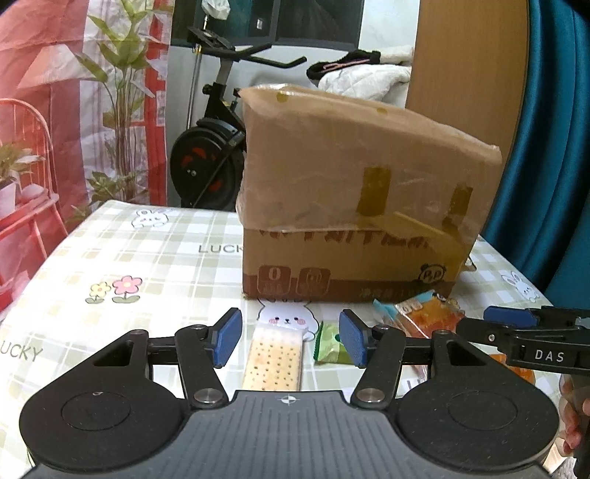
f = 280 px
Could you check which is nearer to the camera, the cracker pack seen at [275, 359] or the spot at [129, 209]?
cracker pack seen at [275, 359]
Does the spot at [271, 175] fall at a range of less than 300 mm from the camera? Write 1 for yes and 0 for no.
1
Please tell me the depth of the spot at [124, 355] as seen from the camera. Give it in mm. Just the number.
78
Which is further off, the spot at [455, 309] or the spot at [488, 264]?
spot at [488, 264]
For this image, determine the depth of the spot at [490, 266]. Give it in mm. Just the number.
452
